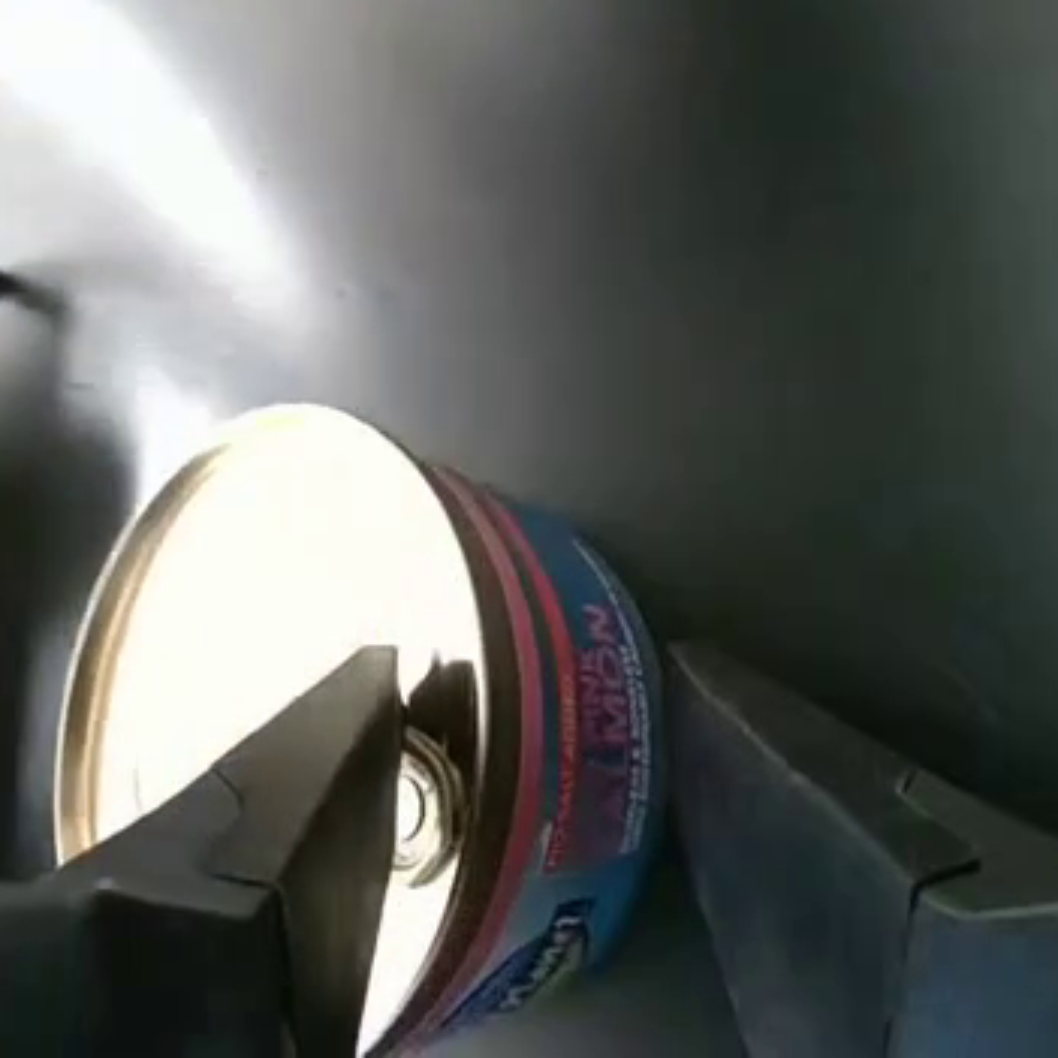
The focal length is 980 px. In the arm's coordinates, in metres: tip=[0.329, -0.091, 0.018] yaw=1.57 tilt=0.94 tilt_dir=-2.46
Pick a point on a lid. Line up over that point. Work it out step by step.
Lid: pixel (284, 562)
Where the gripper would land: (546, 694)
Offset right in the image ~ -0.033 m
Offset up in the image ~ 0.020 m
Image right, in the arm's axes = (cos(yaw), sin(yaw)) = (cos(1.57), sin(1.57)) = (0.001, 1.000)
Image up, in the arm's axes = (-sin(yaw), cos(yaw)) = (-1.000, 0.001)
Move = offset right * image right + offset up * image up = -0.033 * (0.001, 1.000) + 0.020 * (-1.000, 0.001) = (-0.020, -0.033) m
New position = tip + move = (0.329, -0.091) + (-0.020, -0.033) = (0.309, -0.124) m
Length of the move = sqrt((-0.020)**2 + (-0.033)**2) = 0.039 m
Lined up before moving (within 0.02 m)? 0.039 >= 0.02, so no
